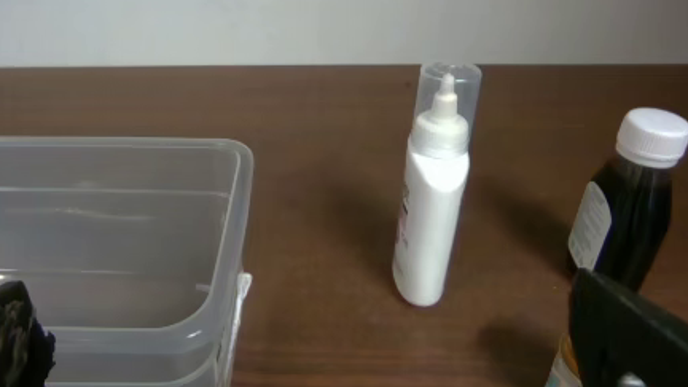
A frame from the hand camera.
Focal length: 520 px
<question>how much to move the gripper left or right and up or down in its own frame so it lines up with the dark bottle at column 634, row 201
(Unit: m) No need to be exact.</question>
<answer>right: 0.19 m, down: 0.08 m</answer>
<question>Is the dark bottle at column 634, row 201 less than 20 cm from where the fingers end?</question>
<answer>no</answer>
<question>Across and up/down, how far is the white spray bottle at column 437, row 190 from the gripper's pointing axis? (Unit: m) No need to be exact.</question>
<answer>right: 0.08 m, down: 0.07 m</answer>
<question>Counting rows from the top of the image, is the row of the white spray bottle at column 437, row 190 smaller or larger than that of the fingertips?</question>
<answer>smaller</answer>
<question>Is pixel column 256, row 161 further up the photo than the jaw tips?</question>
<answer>yes</answer>
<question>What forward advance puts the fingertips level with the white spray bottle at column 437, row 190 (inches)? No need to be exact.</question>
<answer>6 in</answer>
